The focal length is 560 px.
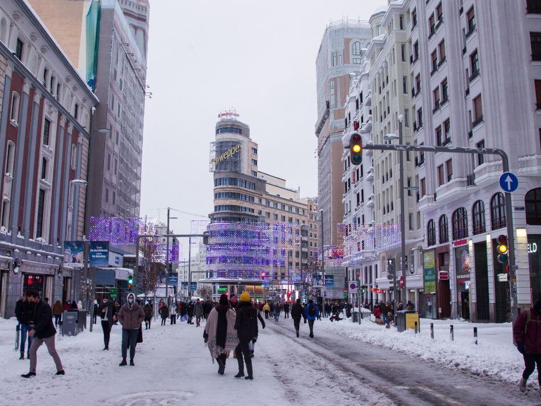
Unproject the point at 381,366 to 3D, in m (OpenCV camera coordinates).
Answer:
(2.83, 4.16, 14.28)

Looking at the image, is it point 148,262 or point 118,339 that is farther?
point 148,262

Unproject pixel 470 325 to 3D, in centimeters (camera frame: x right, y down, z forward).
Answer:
(1064, 654, 2988)

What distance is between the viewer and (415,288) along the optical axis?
1931 inches

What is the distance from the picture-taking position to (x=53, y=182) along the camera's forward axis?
4369cm

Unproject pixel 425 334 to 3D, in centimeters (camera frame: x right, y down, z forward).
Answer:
(635, 537, 2288)

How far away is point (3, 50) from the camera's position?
33082 mm

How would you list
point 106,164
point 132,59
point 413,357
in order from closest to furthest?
1. point 413,357
2. point 106,164
3. point 132,59

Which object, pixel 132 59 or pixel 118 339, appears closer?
pixel 118 339

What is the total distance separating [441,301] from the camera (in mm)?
41409

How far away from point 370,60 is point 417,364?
56.5m

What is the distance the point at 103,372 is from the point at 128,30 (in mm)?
61432

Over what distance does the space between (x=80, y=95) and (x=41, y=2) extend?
15.7 metres

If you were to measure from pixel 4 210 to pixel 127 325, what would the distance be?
82.1 feet

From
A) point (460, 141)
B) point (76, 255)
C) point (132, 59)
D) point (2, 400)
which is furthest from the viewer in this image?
point (132, 59)

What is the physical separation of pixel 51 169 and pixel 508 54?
3307 cm

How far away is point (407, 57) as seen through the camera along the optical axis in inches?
2127

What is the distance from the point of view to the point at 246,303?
12016 millimetres

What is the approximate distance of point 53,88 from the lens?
141 ft

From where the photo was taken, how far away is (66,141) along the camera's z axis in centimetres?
4666

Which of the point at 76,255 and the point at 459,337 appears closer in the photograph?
the point at 459,337

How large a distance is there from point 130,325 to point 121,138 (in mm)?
53759

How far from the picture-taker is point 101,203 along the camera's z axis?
57.0 m
